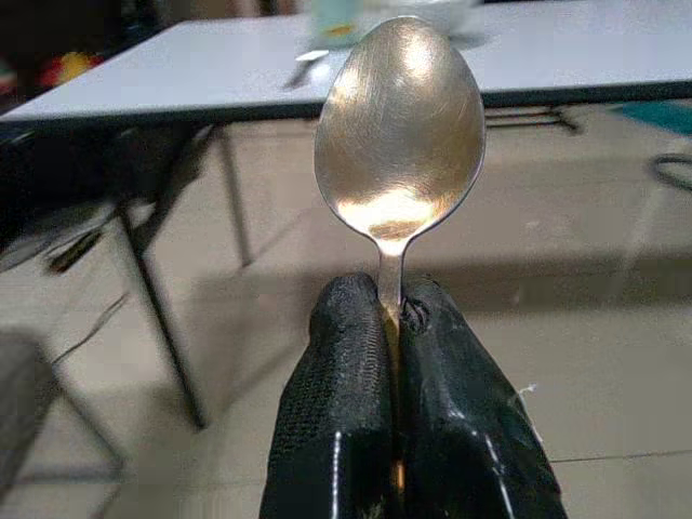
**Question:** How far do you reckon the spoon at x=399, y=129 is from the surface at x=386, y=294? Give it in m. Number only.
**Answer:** 0.047

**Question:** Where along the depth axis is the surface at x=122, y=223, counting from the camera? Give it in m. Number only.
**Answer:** 0.626

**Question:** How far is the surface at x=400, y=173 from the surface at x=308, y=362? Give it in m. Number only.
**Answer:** 0.062

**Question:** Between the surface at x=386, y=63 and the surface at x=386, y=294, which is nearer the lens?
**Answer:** surface at x=386, y=294

